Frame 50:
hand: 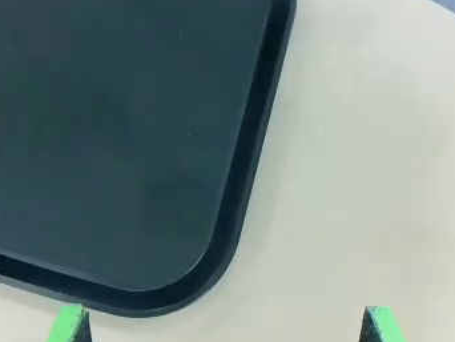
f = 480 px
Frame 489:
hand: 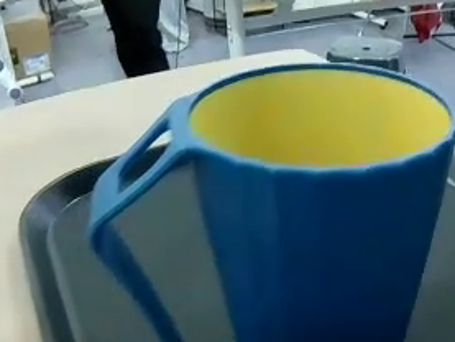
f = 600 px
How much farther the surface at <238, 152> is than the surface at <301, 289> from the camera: 33 mm.
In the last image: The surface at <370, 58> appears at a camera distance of 1994 mm.
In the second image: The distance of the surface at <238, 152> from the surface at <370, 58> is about 1902 mm.
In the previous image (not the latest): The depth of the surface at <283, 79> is 314 mm.
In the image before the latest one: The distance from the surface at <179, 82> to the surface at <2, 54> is 114 mm.
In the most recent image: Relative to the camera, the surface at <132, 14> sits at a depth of 1602 mm.
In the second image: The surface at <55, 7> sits 4077 mm from the camera.
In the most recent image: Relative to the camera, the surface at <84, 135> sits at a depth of 451 mm.
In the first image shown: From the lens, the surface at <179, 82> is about 294 mm away.
